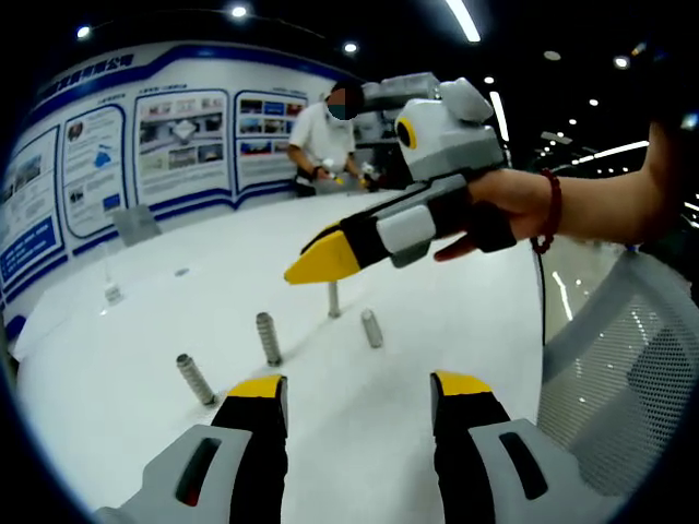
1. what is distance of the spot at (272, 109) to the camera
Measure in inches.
77.6
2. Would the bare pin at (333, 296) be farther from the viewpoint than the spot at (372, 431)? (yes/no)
Yes
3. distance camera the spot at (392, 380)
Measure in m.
0.191
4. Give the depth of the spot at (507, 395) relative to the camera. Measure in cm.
15.4
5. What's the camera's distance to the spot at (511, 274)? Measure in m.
0.379
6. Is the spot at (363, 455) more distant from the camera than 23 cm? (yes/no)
No
